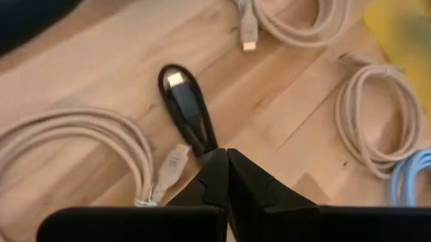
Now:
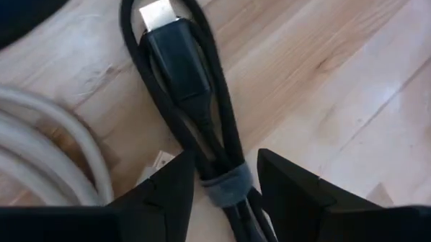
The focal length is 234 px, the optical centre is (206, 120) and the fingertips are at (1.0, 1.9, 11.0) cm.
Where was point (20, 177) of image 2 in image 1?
[116, 148]
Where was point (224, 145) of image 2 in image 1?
[207, 139]
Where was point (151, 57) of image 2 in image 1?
[172, 98]
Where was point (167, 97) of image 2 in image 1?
[179, 117]
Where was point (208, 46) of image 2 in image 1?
[198, 94]
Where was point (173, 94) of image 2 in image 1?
[182, 115]
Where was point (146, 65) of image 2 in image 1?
[169, 102]
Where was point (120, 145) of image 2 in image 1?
[157, 140]
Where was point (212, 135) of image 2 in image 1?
[201, 135]
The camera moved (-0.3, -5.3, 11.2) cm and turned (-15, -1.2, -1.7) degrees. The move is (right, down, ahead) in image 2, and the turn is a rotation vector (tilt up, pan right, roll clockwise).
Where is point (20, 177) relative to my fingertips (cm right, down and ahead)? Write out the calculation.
Same point in image 1: (116, 148)
Lens distortion: small
Corrected for the turn = (116, 148) rotated by (15, 1.2, 1.7) degrees = (121, 84)
Parallax in x = 121 - 20 = 101 px
Pixels from centre = 121 - 206 = -85 px
Depth = (focal length * move right - pixels from centre * move ahead) / parallax = (234 * (-0.3) - (-85) * 11.2) / 101 = (-70.2 - (-952)) / 101 = 881.8 / 101 = 8.7 cm
Right of the camera = (x - centre x) * depth / focal length = (20 - 206) * 8.7 / 234 = -6.9 cm
Down from the camera = (y - centre y) * depth / focal length = (177 - 120) * 8.7 / 234 = 2.1 cm
From the fingertips = (right, down, depth) - fingertips = (-6.9, 2.1, 8.7) - (1.0, 1.9, 11.0) = (-7.9, 0.2, -2.3) cm
Between the fingers? no
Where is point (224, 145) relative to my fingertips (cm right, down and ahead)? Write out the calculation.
Same point in image 1: (207, 139)
Lens distortion: small
Corrected for the turn = (207, 139) rotated by (15, 1.2, 1.7) degrees = (212, 77)
Parallax in y = 77 - 145 = -68 px
Pixels from centre = 77 - 120 = -43 px
Depth = (focal length * move down - pixels from centre * move ahead) / parallax = (234 * (-5.3) - (-43) * 11.2) / (-68) = (-1240.2 - (-481.6)) / (-68) = -758.6 / (-68) = 11.2 cm
Right of the camera = (x - centre x) * depth / focal length = (224 - 206) * 11.2 / 234 = 0.9 cm
Down from the camera = (y - centre y) * depth / focal length = (145 - 120) * 11.2 / 234 = 1.2 cm
From the fingertips = (right, down, depth) - fingertips = (0.9, 1.2, 11.2) - (1.0, 1.9, 11.0) = (-0.1, -0.7, 0.2) cm
Between the fingers? yes
